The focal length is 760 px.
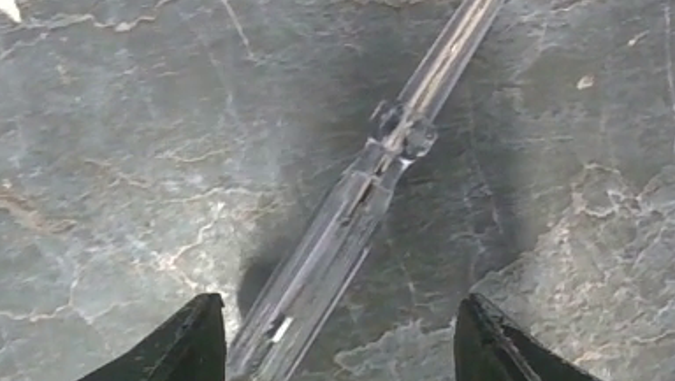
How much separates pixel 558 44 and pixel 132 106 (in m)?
0.089

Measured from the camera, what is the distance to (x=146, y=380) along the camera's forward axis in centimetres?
9.8

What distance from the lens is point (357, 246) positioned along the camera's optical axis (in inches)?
6.30

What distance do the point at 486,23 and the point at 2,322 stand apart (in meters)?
0.124

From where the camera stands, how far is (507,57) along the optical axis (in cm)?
15.3

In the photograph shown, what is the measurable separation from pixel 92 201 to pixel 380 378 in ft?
0.241

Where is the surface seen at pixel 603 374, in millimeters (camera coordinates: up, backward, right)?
(-39, -156, 56)

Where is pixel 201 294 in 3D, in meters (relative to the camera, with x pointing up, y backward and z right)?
(-0.021, -0.150, -0.027)

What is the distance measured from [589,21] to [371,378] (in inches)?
3.39

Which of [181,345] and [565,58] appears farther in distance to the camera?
[565,58]

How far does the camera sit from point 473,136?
0.510ft

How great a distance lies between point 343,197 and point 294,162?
0.013 meters

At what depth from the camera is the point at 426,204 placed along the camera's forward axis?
158 mm

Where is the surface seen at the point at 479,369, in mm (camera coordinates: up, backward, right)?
(-27, -114, 22)

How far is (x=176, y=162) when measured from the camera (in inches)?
6.43

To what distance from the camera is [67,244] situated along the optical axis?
16.8cm

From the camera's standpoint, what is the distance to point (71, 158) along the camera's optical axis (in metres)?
0.166

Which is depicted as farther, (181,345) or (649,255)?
(649,255)

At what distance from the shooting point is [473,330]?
0.405ft

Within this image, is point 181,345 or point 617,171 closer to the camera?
point 181,345
